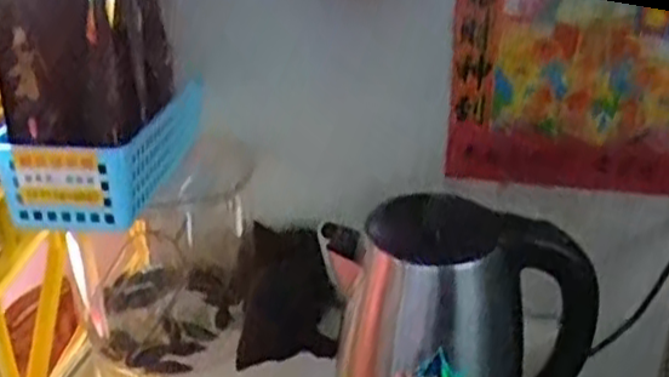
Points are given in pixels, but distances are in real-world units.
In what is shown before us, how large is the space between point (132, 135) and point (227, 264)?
0.28 m

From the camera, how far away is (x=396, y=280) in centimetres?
65.1

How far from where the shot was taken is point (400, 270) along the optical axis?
0.65 meters

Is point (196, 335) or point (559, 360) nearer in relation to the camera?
point (559, 360)

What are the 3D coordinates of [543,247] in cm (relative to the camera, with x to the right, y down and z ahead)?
(16.7, 4.8, 66.6)

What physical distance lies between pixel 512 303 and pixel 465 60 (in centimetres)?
28.0

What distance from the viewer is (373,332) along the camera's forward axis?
2.206 ft

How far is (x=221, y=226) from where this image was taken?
928mm

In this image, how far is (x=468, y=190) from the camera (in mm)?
976

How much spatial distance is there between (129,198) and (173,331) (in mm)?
249

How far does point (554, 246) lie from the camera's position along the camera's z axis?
67.0cm

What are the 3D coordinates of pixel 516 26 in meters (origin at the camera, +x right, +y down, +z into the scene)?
(0.178, -0.158, 0.815)

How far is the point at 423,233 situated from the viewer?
2.472 feet

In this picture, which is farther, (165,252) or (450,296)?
(165,252)

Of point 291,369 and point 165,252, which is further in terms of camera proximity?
point 291,369

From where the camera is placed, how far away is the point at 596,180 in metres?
1.06

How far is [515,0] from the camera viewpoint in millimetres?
860

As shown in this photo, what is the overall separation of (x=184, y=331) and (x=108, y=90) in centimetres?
32.3

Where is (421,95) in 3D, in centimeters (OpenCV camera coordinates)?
(9.5, -10.2, 91.3)

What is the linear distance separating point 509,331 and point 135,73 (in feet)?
1.31

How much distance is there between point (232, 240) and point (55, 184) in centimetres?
27.9

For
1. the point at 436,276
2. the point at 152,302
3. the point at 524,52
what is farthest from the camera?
the point at 152,302

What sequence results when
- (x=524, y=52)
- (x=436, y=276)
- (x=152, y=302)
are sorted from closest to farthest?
1. (x=436, y=276)
2. (x=524, y=52)
3. (x=152, y=302)
